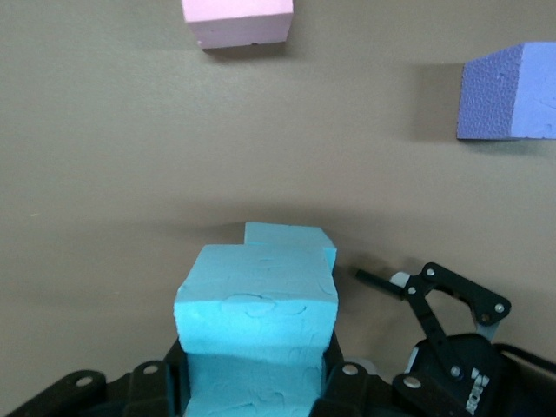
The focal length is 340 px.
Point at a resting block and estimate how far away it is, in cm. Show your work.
Position in the image: (508, 84)
Edge pixels: (506, 49), (506, 138)
Apparent size = 138 − 49 = 89 px
Physical size ≈ 5.7 cm
Distance = focal length × physical size / apparent size = 340 × 5.7 / 89 = 21.8 cm
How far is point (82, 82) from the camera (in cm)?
24.1
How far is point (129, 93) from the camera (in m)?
0.245
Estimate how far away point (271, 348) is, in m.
0.134
